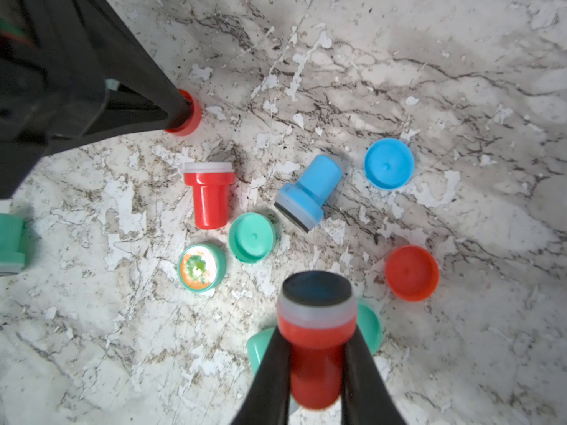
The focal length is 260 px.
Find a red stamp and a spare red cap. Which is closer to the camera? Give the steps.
Red stamp: pixel (314, 375), depth ≈ 7.6 cm
Spare red cap: pixel (411, 271), depth ≈ 13.7 cm
Depths: 7.6 < 13.7
Closer to the camera: red stamp
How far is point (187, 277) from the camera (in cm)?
14.7
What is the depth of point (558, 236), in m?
0.132
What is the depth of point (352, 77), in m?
0.154
